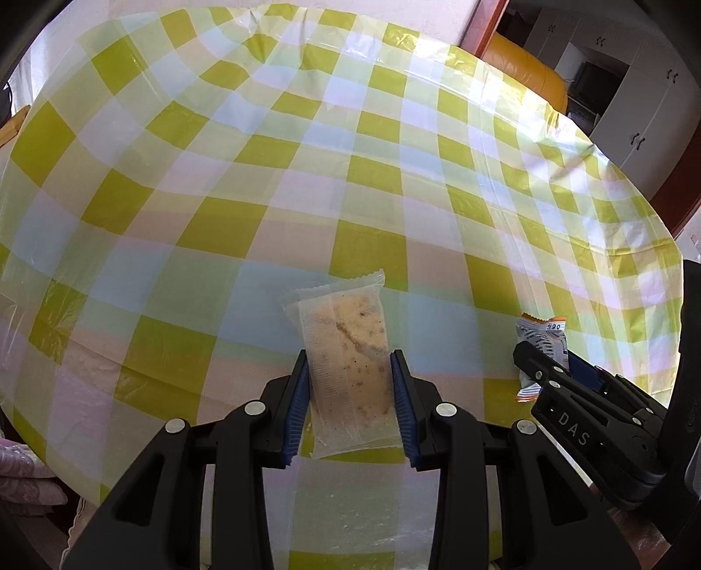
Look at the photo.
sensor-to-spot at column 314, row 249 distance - 19 cm
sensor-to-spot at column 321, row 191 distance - 22 cm
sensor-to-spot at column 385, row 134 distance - 31 cm
